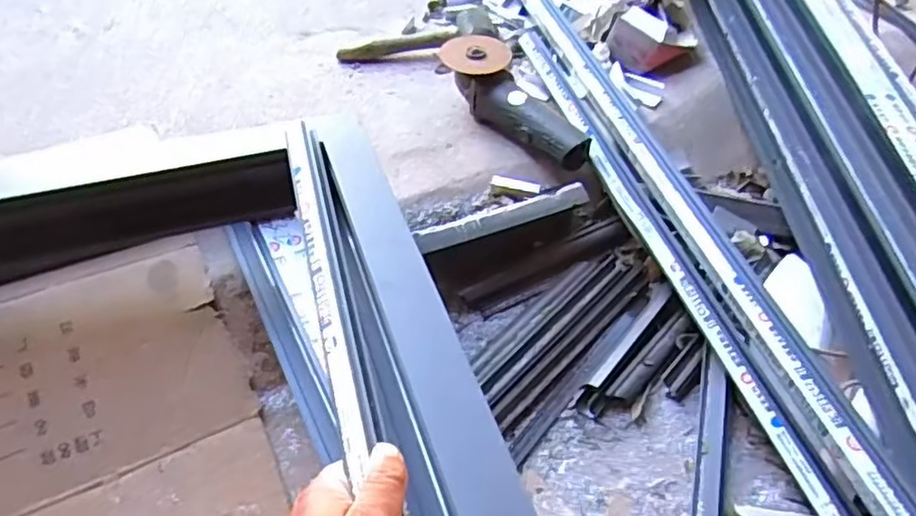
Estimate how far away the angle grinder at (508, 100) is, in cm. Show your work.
Edge pixels: (453, 38), (570, 170)
Physical size ≈ 25.6 cm
Size in pixels = √((570 − 453)² + (170 − 38)²) = 176 px
Focal length ≈ 650 px
Distance = focal length × physical size / size in pixels = 650 × 25.6 / 176 = 94.5 cm
